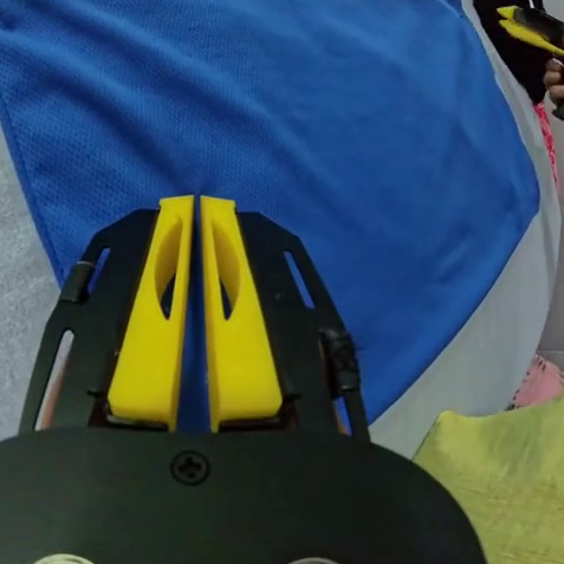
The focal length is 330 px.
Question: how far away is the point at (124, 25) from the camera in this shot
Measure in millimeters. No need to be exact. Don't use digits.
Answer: one hundred thirty-one millimetres

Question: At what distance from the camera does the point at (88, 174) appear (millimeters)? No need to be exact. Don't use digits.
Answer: one hundred thirty-three millimetres

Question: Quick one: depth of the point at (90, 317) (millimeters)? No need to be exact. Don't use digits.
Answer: seventy-two millimetres

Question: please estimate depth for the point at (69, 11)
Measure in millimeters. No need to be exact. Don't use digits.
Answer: one hundred ten millimetres

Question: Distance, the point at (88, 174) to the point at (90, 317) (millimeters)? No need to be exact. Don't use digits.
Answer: ninety-eight millimetres

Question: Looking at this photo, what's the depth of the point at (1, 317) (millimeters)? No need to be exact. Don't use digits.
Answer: one hundred twenty-one millimetres

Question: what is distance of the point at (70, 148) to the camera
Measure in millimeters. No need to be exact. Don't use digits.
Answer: one hundred twenty-six millimetres

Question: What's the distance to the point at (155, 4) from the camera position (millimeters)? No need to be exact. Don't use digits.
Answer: one hundred forty-one millimetres

